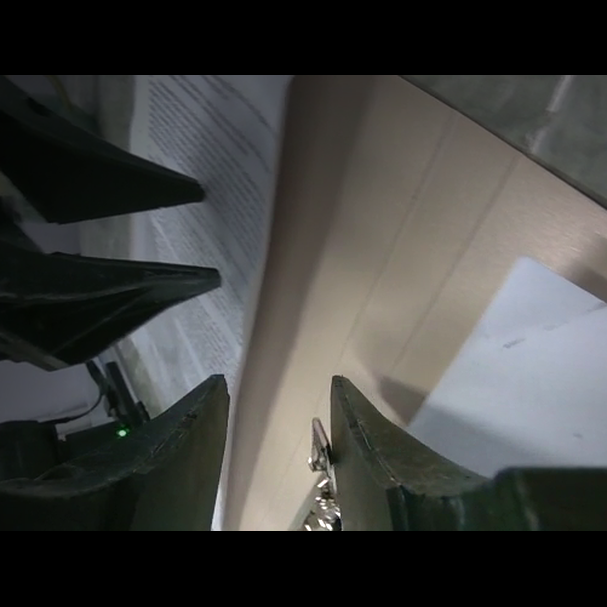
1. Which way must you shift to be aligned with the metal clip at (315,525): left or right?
right
